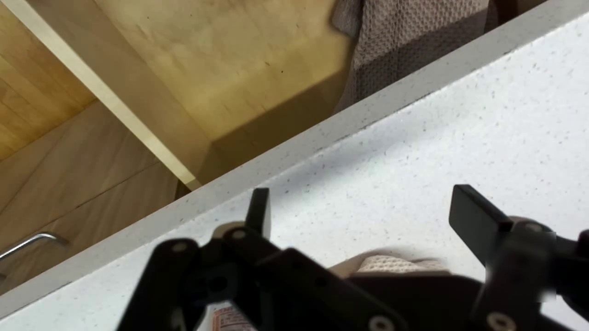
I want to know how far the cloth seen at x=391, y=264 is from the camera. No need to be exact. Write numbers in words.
twenty-nine centimetres
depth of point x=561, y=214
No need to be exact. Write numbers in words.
thirty-two centimetres
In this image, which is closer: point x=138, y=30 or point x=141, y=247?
point x=141, y=247
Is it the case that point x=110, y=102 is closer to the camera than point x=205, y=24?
yes
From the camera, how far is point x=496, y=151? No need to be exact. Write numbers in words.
twenty-six centimetres
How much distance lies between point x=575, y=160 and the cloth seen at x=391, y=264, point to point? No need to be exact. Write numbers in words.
seventeen centimetres
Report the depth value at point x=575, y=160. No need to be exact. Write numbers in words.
twenty-eight centimetres
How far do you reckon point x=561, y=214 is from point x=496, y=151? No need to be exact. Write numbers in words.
thirteen centimetres
